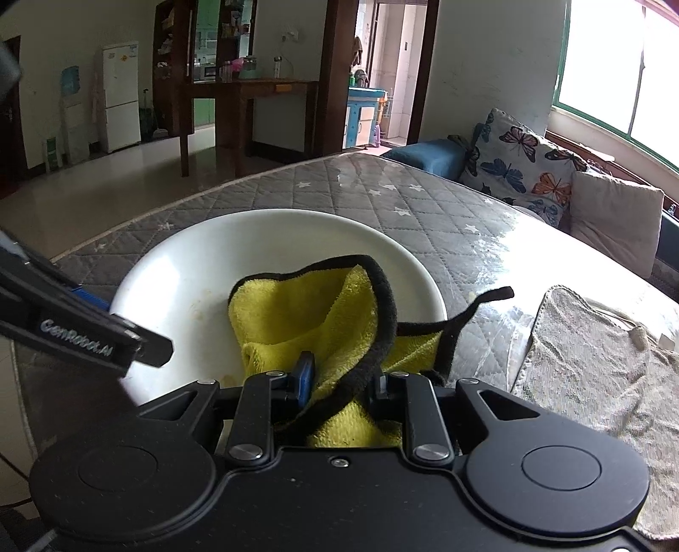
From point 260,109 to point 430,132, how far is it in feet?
5.087

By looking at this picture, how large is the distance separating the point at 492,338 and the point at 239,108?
6.283ft

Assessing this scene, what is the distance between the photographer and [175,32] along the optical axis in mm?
2615

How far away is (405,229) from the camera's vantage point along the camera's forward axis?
15.04 inches

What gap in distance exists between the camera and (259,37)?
2.097m

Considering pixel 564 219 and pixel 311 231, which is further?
pixel 564 219

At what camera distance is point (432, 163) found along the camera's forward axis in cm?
120.1

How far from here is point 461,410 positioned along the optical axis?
77 mm

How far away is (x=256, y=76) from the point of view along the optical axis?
6.965ft

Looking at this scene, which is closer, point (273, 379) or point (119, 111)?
point (273, 379)

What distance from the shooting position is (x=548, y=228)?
18.25 inches

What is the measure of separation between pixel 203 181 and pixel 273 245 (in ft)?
7.372

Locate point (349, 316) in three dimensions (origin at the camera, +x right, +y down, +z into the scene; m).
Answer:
(0.004, 0.015, 0.139)

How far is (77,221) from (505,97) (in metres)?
2.857

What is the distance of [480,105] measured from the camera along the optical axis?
1.511 meters

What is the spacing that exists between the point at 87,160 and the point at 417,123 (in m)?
3.768

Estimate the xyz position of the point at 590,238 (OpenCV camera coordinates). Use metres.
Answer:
(1.232, -0.211, 1.186)

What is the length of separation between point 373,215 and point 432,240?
0.084 m

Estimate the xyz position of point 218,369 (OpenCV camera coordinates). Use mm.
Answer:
(-79, 57, 192)

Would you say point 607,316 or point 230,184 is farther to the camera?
point 230,184

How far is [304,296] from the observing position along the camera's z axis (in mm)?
180

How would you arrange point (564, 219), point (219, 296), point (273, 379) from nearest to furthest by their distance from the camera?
point (273, 379) < point (219, 296) < point (564, 219)

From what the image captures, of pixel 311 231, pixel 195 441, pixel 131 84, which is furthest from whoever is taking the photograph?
pixel 131 84
